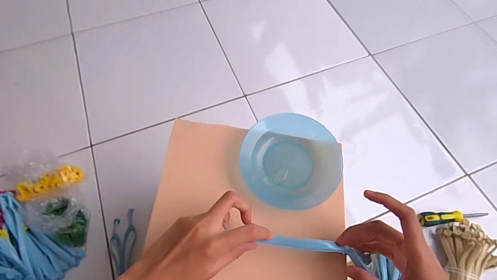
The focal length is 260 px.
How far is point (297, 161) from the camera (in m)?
0.34
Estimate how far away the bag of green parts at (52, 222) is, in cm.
53.8
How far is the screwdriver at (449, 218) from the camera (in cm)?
57.0
